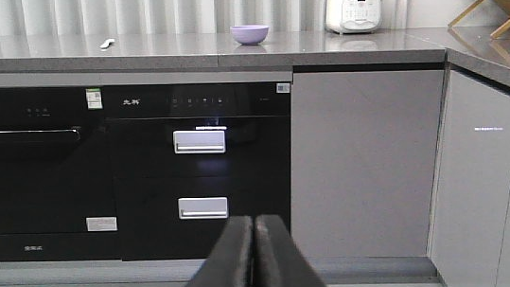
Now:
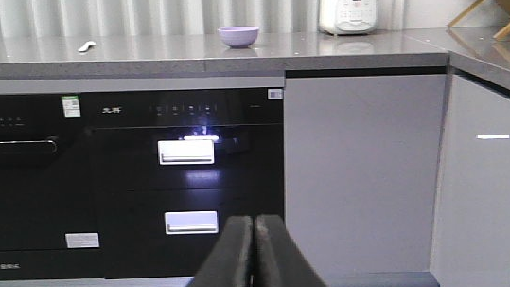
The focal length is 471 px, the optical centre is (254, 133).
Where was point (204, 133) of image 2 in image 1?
[217, 123]
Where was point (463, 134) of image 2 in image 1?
[460, 126]
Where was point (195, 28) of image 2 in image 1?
[207, 27]
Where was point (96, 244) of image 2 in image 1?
[114, 228]
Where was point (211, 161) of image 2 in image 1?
[222, 150]
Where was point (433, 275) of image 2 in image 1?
[431, 260]
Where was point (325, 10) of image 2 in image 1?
[332, 10]
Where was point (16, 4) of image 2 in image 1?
[39, 3]
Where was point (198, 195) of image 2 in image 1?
[210, 182]
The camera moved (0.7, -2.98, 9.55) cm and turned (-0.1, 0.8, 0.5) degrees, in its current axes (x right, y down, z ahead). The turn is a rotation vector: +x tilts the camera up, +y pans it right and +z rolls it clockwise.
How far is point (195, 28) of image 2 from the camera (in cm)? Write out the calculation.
Same point in image 1: (207, 27)
Lens distortion: small
With the camera's turn undone = (207, 27) rotated by (0.1, -0.8, -0.5) degrees = (199, 26)
Disparity in x = 199 - 195 = 4 px, too small to triangulate
Estimated depth ≈ 192.3 cm
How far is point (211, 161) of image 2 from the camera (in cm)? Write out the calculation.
Same point in image 1: (222, 150)
Lens distortion: small
With the camera's turn undone = (222, 150) rotated by (0.1, -0.8, -0.5) degrees = (216, 150)
Disparity in y = 150 - 161 = -11 px
Pixels from centre = 150 - 133 = 17 px
Depth = (focal length × move down - pixels from centre × move ahead) / disparity = (471 × (-2.98) - 17 × 9.55) / (-11) = (-1403.58 - 162.35) / (-11) = -1565.93 / (-11) = 142.4 cm
